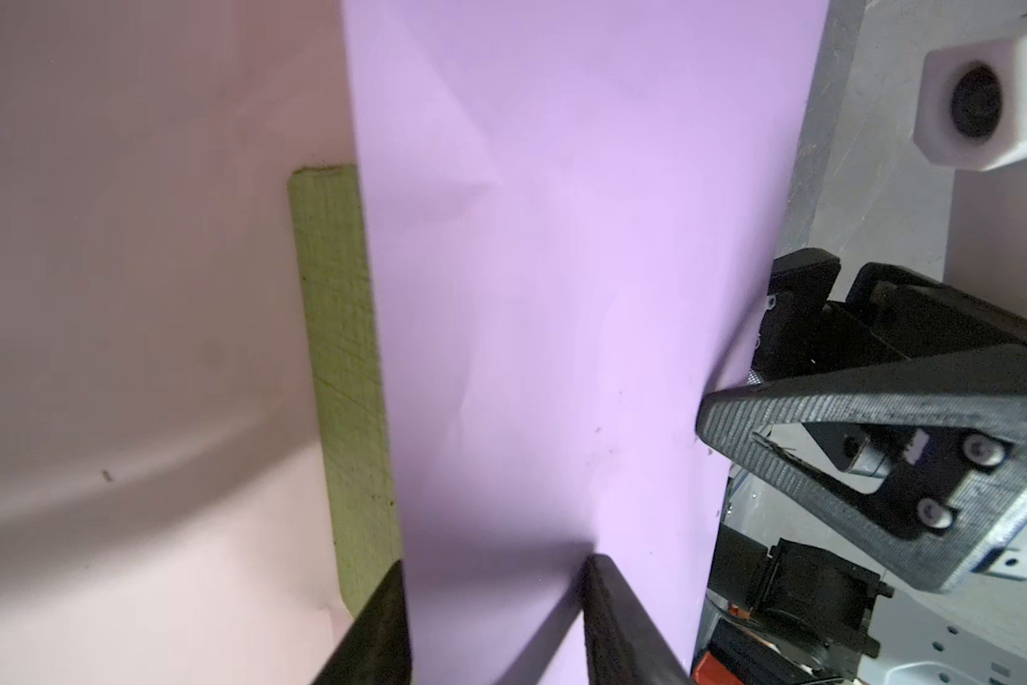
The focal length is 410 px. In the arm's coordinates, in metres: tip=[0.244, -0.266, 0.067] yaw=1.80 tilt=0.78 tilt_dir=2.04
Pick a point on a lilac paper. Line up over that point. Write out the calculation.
Lilac paper: pixel (577, 136)
Where the gripper would land: (497, 586)
Offset right in the image ~ -0.005 m (as if seen from straight overhead; perspective puts the point's pixel right of the landing spot)
Offset up in the image ~ 0.085 m
Image right, in the arm's axes = (cos(yaw), sin(yaw)) = (cos(1.80), sin(1.80)) = (-0.227, 0.974)
Image up, in the arm's axes = (-sin(yaw), cos(yaw)) = (-0.974, -0.227)
Move = offset right * image right + offset up * image up = -0.005 * (-0.227, 0.974) + 0.085 * (-0.974, -0.227) = (-0.082, -0.024) m
Target = tip + move = (0.244, -0.266) + (-0.082, -0.024) = (0.162, -0.290) m
Length of the move = sqrt((-0.082)**2 + (-0.024)**2) = 0.085 m
Lined up to begin with (within 0.02 m)? 0.085 >= 0.02, so no
